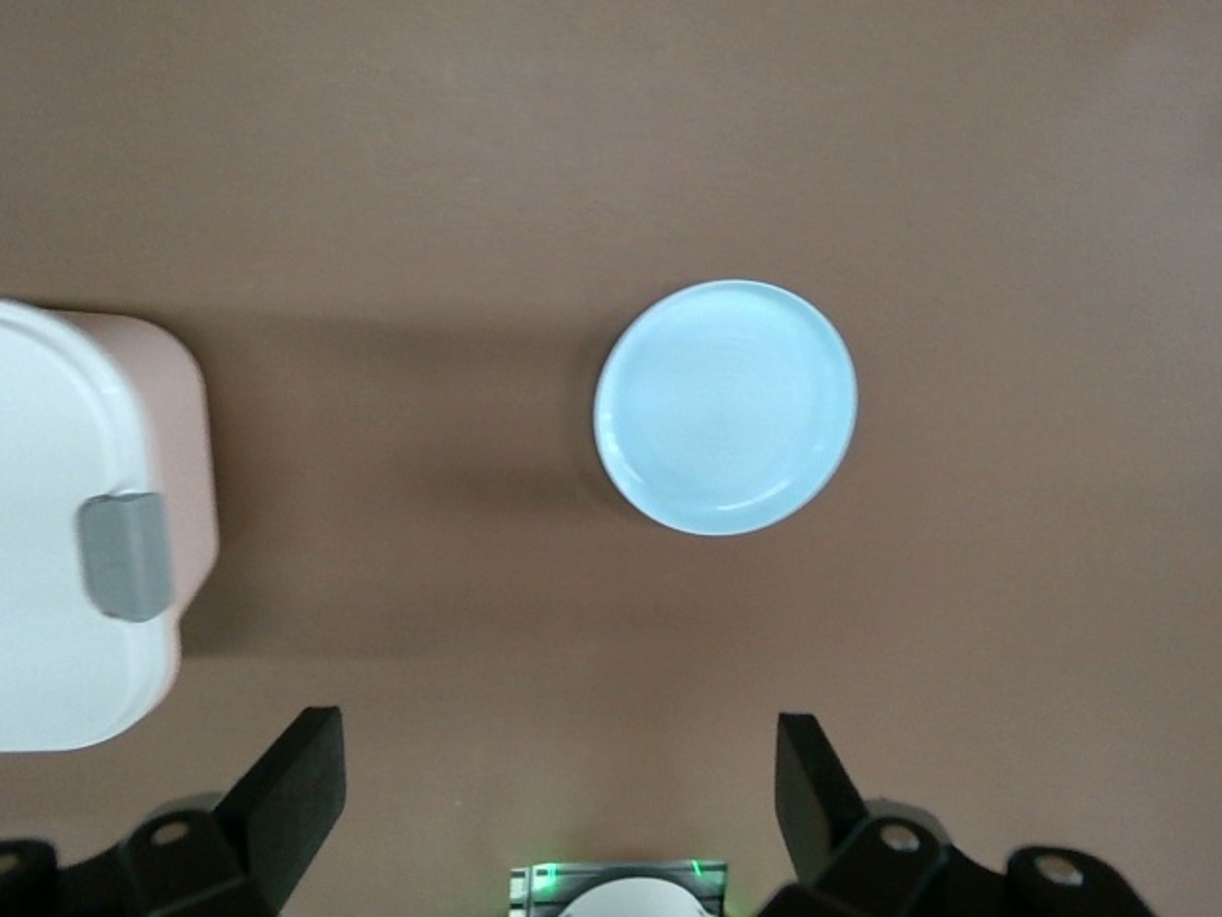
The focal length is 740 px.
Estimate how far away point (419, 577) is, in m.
0.552
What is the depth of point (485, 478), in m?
0.531
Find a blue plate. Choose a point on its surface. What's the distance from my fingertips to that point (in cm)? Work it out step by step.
Where the fingertips would meet: at (567, 730), depth ≈ 16.4 cm
Blue plate: at (728, 386), depth ≈ 52.8 cm
Forward = object depth - fingertip depth = 52.8 - 16.4 = 36.4 cm
Right of the fingertips ≈ 9.1 cm
Down from the fingertips ≈ -11.3 cm
Straight-line distance = √(forward² + right² + down²) = √(36.4² + 9.1² + (-11.3)²) = 39.2 cm
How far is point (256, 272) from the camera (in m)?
0.468
